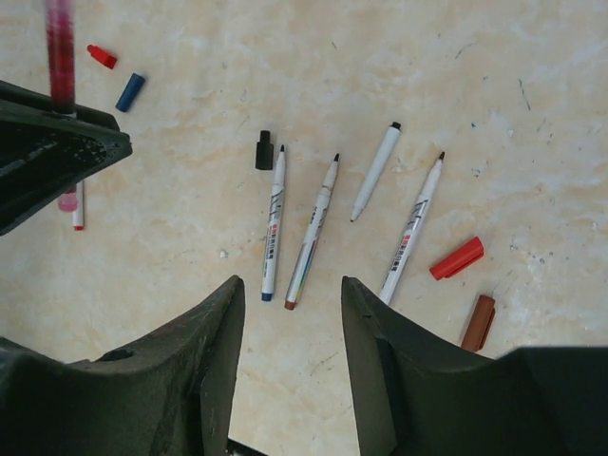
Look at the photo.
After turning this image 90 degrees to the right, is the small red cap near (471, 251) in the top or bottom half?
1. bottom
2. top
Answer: 1
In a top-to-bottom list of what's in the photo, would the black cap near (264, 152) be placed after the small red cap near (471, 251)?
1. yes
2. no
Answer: 2
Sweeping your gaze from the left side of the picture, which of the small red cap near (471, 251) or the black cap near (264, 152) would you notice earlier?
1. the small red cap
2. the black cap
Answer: 2
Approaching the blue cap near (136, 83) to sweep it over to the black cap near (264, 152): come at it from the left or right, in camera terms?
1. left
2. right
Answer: 1
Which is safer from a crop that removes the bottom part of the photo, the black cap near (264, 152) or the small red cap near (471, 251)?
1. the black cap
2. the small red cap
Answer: 1
